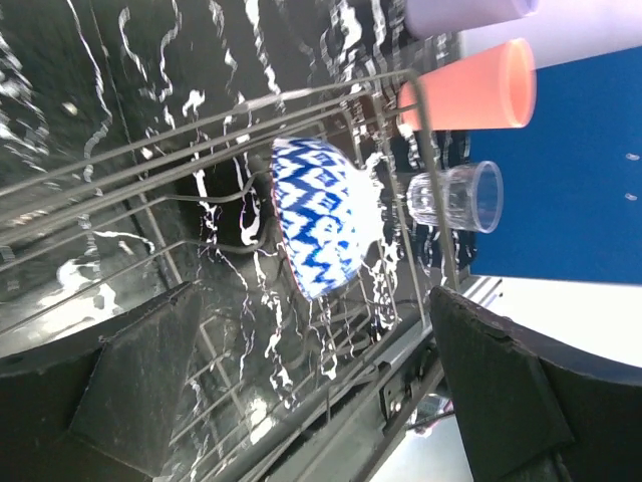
> What side-to-side motion aligns the claw with the patterned bowl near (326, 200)? Tell me briefly.
0.004 meters right, roughly.
